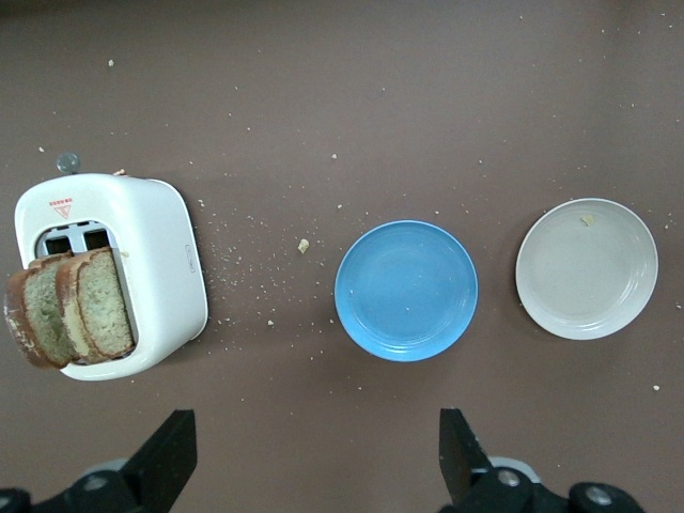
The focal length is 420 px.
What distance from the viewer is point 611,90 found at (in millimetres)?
562

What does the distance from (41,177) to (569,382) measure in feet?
2.674

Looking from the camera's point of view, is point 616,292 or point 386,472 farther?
point 386,472

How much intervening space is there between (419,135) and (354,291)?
0.770ft

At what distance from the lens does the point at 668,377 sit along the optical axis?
0.606 m

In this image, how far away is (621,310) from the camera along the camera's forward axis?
584mm

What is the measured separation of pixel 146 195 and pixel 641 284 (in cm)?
66.2

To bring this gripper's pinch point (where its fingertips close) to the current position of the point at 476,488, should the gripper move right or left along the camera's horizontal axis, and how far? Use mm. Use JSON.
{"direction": "right", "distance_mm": 42}

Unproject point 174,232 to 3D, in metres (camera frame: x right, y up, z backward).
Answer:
(-0.213, 0.036, -0.515)

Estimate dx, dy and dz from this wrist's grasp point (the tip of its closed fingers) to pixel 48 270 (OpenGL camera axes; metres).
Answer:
(-0.280, 0.053, -0.236)

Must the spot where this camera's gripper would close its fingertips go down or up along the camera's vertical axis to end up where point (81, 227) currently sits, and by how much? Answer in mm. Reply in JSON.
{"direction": "up", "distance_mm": 98}

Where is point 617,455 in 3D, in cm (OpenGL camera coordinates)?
(41.0, -29.4, -62.0)

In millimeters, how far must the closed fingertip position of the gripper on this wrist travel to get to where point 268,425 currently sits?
501

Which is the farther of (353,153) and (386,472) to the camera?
(386,472)

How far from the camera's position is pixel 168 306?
46.5 cm

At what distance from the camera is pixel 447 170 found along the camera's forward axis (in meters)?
0.575

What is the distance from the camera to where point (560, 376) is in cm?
60.7

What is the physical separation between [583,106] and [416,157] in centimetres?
23.9

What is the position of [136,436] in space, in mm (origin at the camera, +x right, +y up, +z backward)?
(-316, -265, -620)

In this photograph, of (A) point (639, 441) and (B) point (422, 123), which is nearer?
(B) point (422, 123)

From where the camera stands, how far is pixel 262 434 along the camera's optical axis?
61.9cm

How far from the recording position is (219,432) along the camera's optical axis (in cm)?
61.9

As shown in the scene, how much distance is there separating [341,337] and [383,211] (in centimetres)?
19.1

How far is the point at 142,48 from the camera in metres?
0.558

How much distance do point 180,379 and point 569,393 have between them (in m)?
0.577
